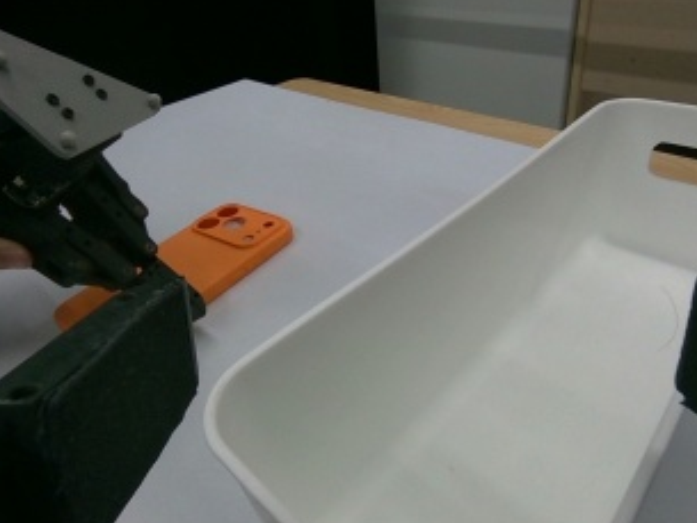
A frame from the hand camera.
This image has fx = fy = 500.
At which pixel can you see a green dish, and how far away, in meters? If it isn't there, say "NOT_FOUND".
NOT_FOUND
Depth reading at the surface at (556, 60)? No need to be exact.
1.35 m
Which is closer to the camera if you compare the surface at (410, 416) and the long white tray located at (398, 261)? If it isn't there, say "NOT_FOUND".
the long white tray located at (398, 261)
